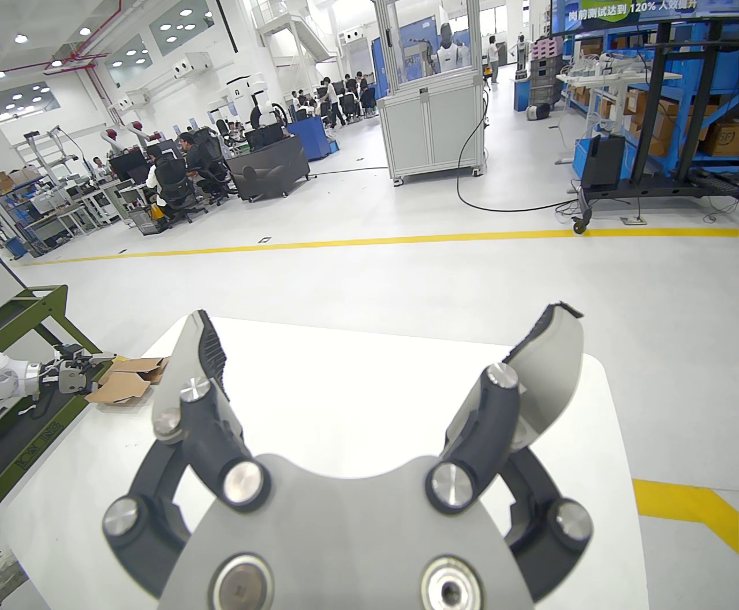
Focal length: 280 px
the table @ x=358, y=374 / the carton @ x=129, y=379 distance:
0.5 m.
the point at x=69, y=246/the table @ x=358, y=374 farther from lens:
The point at x=69, y=246.
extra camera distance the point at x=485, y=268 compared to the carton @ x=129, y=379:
1.0 m.
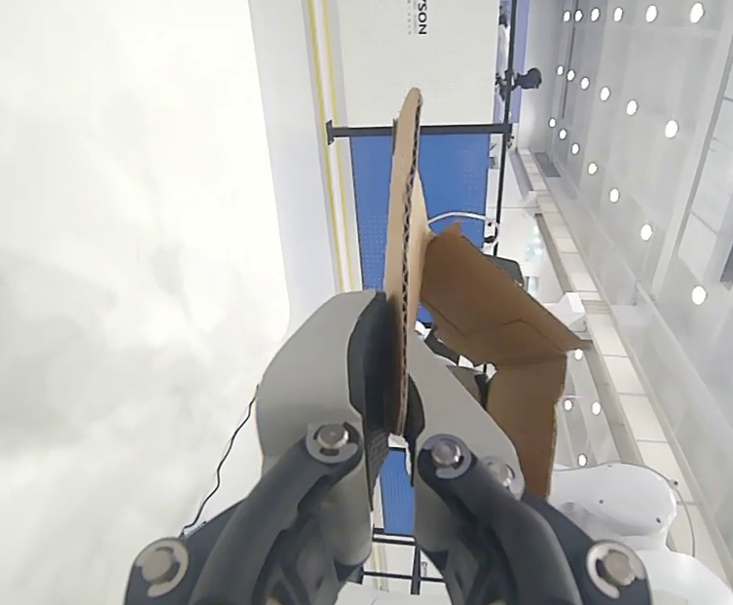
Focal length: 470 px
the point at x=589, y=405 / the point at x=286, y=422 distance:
6.9 m.
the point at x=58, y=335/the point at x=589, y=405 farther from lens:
The point at x=589, y=405.
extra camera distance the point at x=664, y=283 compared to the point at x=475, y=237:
2.3 m.
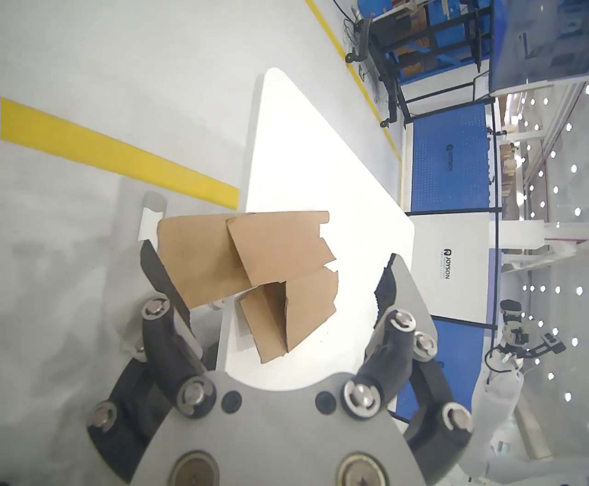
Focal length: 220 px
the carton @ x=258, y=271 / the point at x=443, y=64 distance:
3.6 m.
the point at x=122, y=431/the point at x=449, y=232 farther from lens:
The point at x=449, y=232.
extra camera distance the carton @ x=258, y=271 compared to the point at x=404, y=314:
0.1 m.
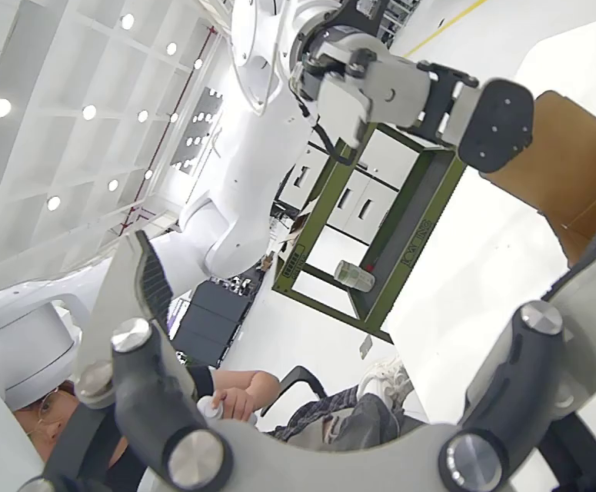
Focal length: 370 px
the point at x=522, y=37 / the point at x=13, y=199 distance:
5.4 m.
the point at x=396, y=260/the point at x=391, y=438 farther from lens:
The point at x=396, y=260.
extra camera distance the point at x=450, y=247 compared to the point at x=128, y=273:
0.5 m.
